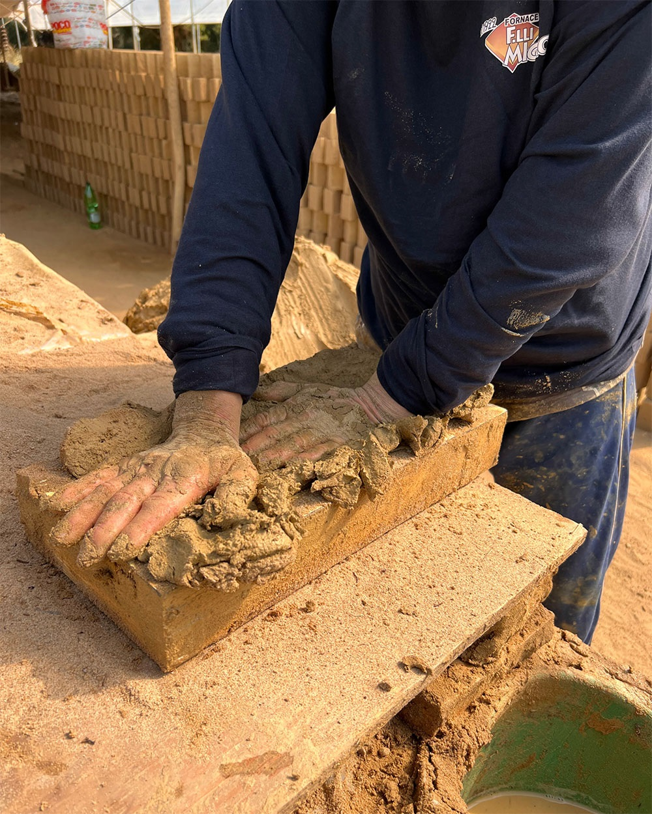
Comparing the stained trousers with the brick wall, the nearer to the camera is the stained trousers.
